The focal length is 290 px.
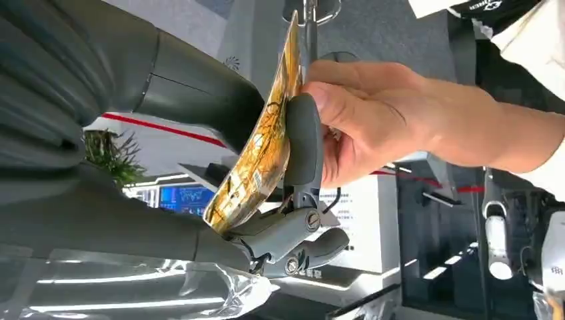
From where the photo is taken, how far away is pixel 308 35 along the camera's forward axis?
139.1cm
